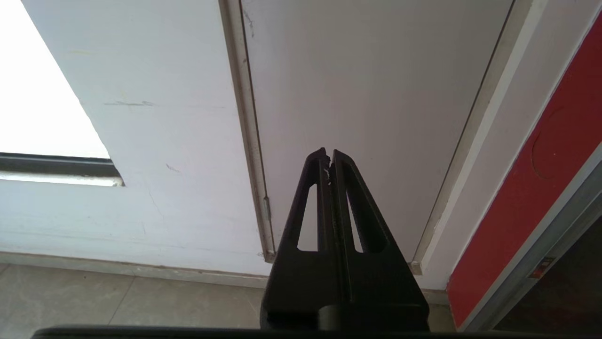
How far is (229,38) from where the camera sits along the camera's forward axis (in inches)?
24.81

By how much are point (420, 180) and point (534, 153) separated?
0.26m

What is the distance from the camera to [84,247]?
47.86 inches

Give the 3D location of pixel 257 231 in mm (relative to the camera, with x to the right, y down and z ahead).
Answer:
(-144, 198, 1018)

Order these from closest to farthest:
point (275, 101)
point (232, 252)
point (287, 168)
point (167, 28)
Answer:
point (167, 28) → point (275, 101) → point (287, 168) → point (232, 252)

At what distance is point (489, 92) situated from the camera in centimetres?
65.4

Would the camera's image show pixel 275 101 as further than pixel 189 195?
No

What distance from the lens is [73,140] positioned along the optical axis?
3.056 feet

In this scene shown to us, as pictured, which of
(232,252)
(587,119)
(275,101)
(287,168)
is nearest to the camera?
(587,119)

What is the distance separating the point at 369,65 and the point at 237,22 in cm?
28.5

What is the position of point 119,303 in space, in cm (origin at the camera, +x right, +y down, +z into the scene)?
(-71.5, 52.0, 120.3)

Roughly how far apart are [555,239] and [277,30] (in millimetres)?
704

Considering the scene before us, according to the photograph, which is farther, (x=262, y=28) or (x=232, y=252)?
(x=232, y=252)

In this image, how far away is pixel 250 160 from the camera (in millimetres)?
850

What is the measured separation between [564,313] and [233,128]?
998 mm

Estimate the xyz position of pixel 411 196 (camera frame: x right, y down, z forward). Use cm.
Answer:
(31.7, 7.2, 87.9)

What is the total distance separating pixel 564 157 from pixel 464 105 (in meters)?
0.21

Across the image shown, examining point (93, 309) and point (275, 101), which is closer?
point (275, 101)

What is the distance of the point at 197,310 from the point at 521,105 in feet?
3.99

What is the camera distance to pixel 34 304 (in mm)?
1208

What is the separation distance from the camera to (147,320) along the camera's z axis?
3.741 ft

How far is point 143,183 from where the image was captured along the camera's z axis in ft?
3.01

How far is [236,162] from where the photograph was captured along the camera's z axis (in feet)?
2.72
